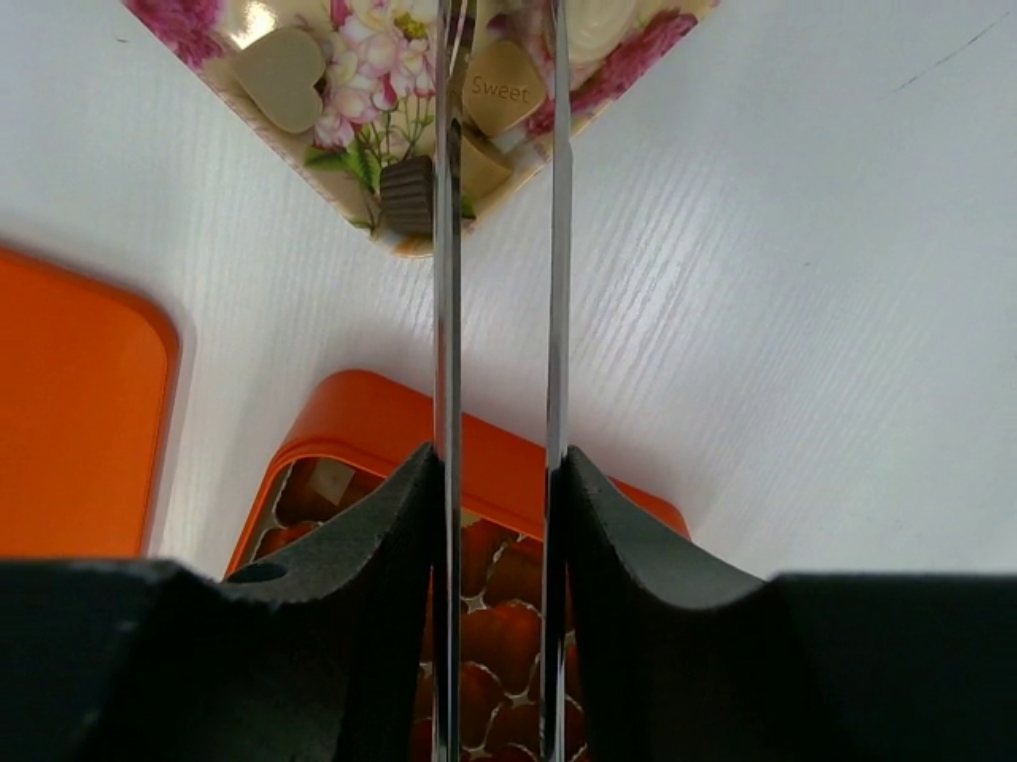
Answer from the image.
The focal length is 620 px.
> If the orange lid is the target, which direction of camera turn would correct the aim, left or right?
left
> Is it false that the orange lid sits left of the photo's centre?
no
